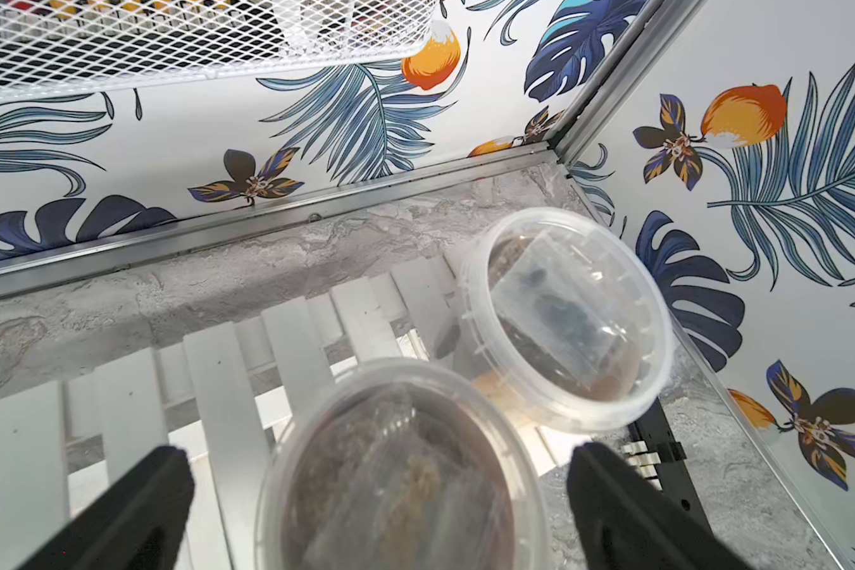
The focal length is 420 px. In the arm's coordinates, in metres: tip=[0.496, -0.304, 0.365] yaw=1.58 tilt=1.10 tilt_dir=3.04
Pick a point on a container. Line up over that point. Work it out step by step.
Container: pixel (564, 323)
Going straight down, the gripper lands at: (297, 529)
Gap right in the image ~ 0.062 m
Gap up in the image ~ 0.042 m
Image right, in the arm's axes = (cos(yaw), sin(yaw)) = (cos(1.58), sin(1.58)) = (-0.009, 1.000)
Image up, in the arm's axes = (-sin(yaw), cos(yaw)) = (-1.000, -0.009)
Move = gap right * image right + gap up * image up = 0.062 * (-0.009, 1.000) + 0.042 * (-1.000, -0.009) = (-0.043, 0.062) m
Goal = tip + move = (0.496, -0.304) + (-0.043, 0.062) = (0.453, -0.242) m
Length of the move = sqrt((-0.043)**2 + 0.062**2) = 0.075 m
Lined up before the move (within 0.02 m)? 0.075 >= 0.02, so no
